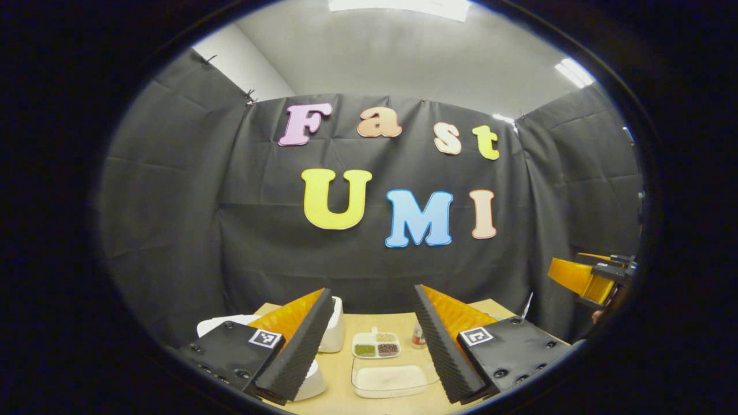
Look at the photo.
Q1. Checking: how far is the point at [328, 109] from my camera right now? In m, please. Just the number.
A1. 0.806

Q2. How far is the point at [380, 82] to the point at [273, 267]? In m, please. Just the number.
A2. 2.483

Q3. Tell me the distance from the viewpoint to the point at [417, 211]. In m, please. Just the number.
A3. 0.797

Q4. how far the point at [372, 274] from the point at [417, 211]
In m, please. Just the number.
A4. 0.380

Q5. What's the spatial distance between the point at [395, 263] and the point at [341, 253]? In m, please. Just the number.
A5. 0.246

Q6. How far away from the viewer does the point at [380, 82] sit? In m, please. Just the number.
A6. 1.808

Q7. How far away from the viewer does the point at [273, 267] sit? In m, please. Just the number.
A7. 0.760

